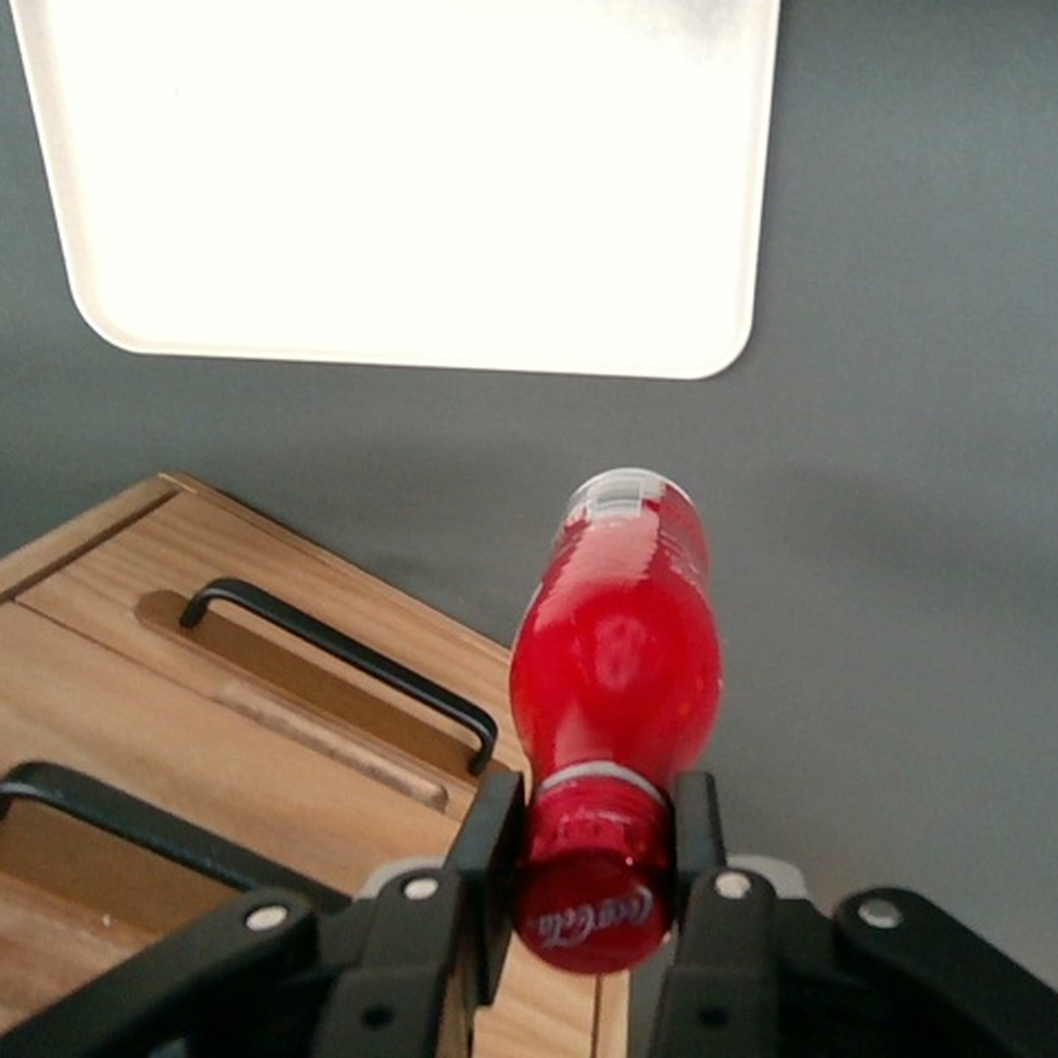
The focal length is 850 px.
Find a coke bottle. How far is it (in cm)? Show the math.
Pixel: (613, 682)
Endpoints: (514, 720), (713, 720)
Span in the image = 713 - 514 = 199 px
True span ~ 4.3 cm
Distance from the camera = focal length * true span / span in the image = 850 * 4.3 / 199 = 18.4 cm
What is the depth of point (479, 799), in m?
0.140
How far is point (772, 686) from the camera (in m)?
0.578
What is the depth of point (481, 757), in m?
0.440
